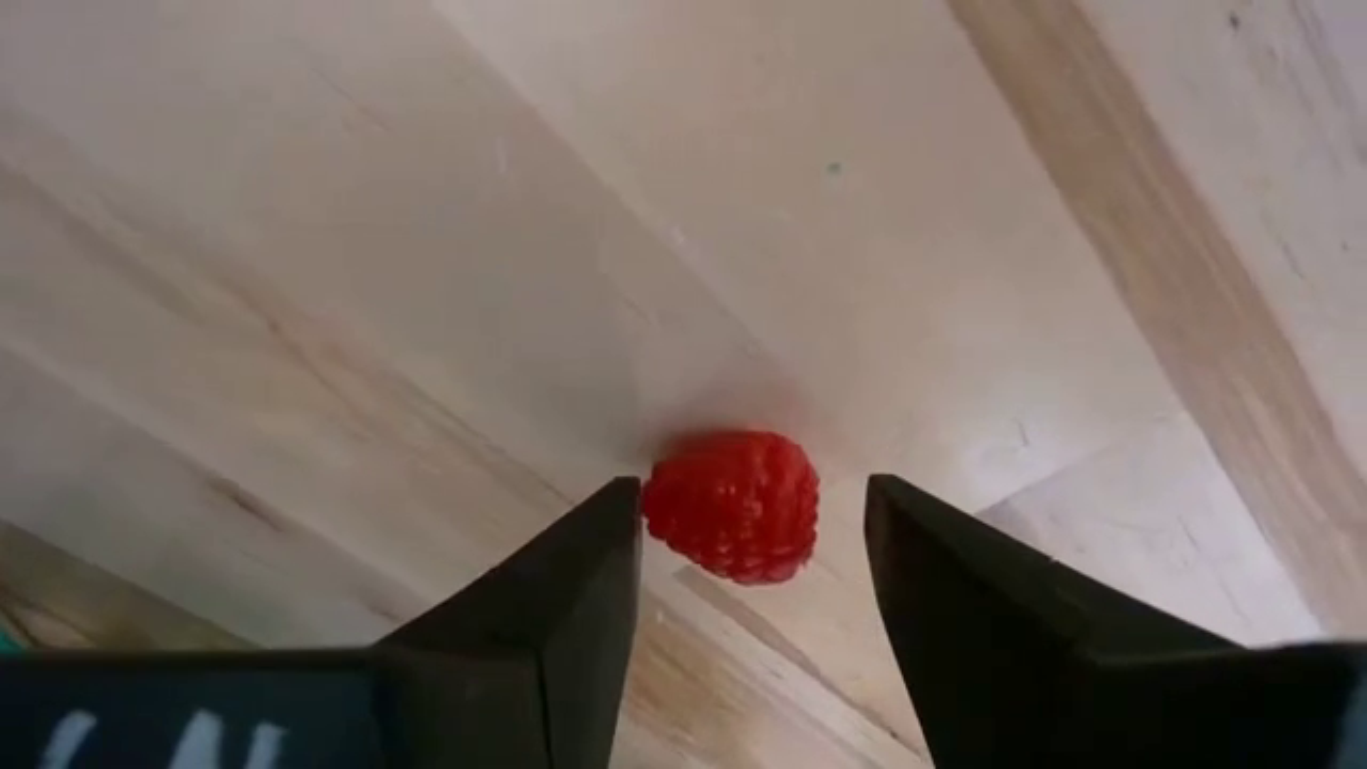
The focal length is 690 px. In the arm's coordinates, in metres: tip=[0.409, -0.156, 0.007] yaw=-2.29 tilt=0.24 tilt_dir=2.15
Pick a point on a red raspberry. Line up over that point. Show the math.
Red raspberry: pixel (731, 507)
Where the gripper would land: (762, 503)
Gap right in the image ≈ -0.006 m
Gap up in the image ≈ 0.002 m
Image right, in the arm's axes = (cos(yaw), sin(yaw)) = (cos(-2.29), sin(-2.29)) = (-0.659, -0.752)
Image up, in the arm's axes = (-sin(yaw), cos(yaw)) = (0.752, -0.659)
Move = gap right × image right + gap up × image up = -0.006 × (-0.659, -0.752) + 0.002 × (0.752, -0.659) = (0.005, 0.003) m
New position = tip + move = (0.409, -0.156) + (0.005, 0.003) = (0.414, -0.153) m
Length of the move = √(0.005² + 0.003²) = 0.006 m
Lined up already (within 0.02 m)? 0.006 < 0.02, so yes
